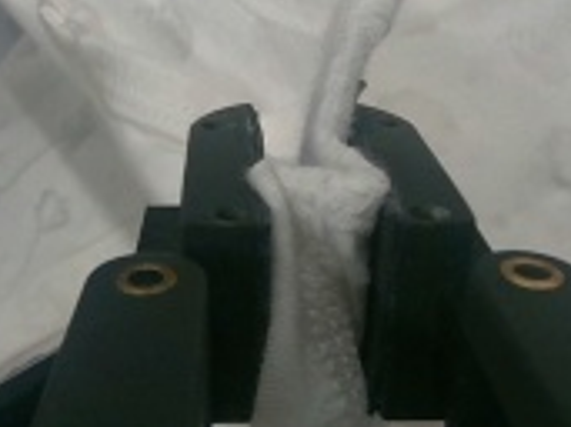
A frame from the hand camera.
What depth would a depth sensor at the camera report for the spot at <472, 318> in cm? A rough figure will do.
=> ~8 centimeters
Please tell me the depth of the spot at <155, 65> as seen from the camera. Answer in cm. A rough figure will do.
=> ~16 centimeters
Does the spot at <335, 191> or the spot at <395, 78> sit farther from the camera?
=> the spot at <395, 78>
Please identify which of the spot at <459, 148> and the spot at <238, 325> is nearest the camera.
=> the spot at <238, 325>
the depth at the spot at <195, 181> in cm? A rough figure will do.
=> ~9 centimeters
